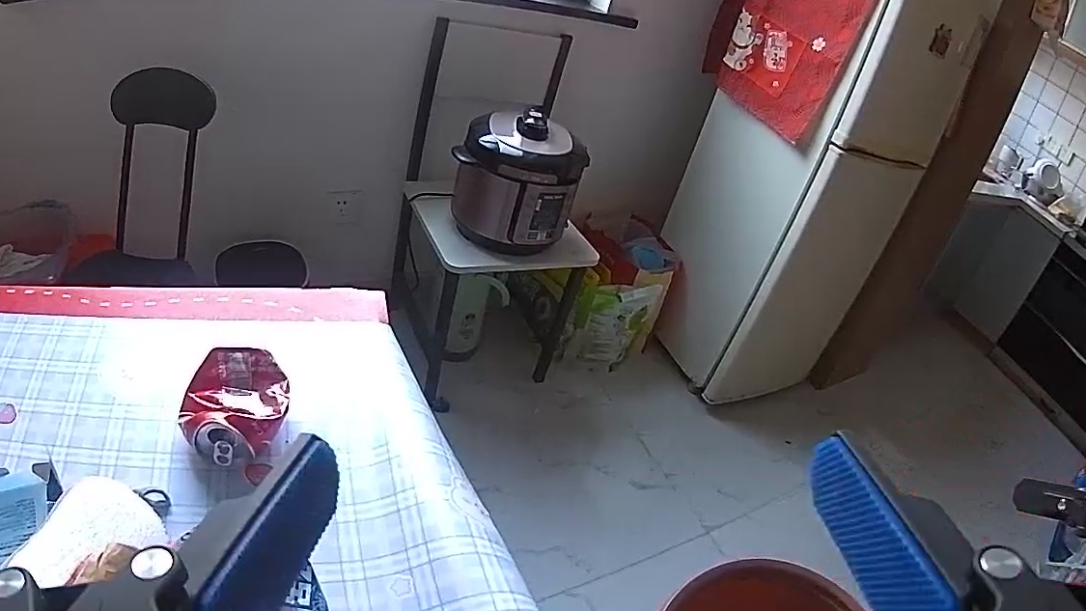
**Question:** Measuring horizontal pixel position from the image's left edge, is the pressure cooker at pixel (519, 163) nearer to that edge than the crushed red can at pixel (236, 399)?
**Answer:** no

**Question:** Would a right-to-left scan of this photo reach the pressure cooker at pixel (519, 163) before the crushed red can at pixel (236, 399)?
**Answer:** yes

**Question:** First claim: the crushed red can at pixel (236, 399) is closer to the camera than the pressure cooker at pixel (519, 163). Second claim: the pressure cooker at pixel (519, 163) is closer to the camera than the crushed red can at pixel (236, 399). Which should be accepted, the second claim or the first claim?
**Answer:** the first claim

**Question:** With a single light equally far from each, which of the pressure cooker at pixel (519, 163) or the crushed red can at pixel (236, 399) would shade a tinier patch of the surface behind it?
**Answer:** the crushed red can

